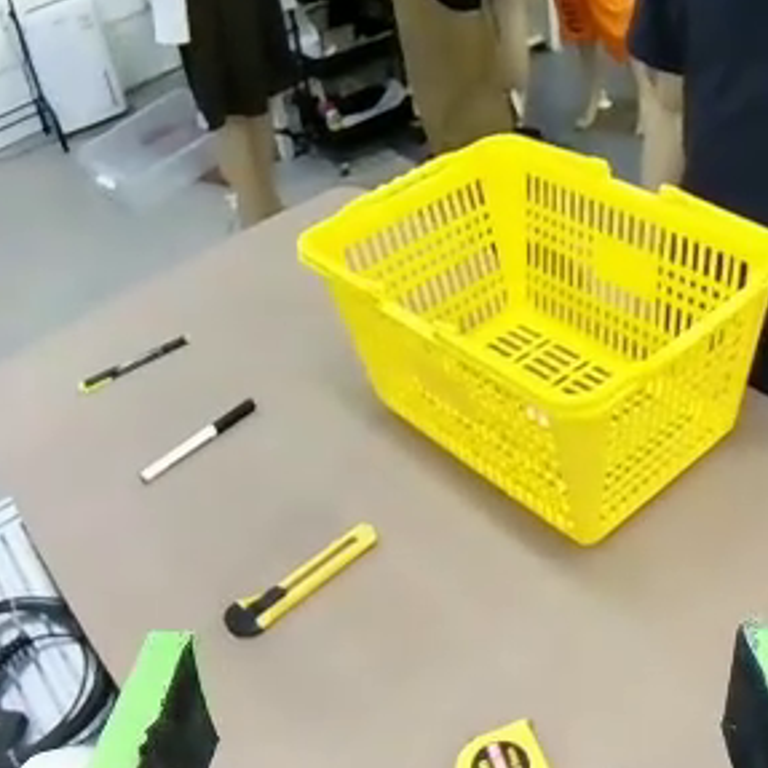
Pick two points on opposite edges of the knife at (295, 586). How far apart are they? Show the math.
True size ~ 14.2 cm
Edge pixels: (227, 630), (375, 537)
Size in pixels = sqrt((375 - 227)**2 + (630 - 537)**2) = 175 px
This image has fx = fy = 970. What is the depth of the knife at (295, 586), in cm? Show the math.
Distance from the camera = focal length * true size / size in pixels = 970 * 14.2 / 175 = 78.7 cm
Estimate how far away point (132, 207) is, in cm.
340.5
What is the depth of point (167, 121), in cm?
370.5
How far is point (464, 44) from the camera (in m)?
2.279
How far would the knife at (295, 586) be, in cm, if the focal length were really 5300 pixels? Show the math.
Distance from the camera = focal length * true size / size in pixels = 5300 * 14.2 / 175 = 430.1 cm
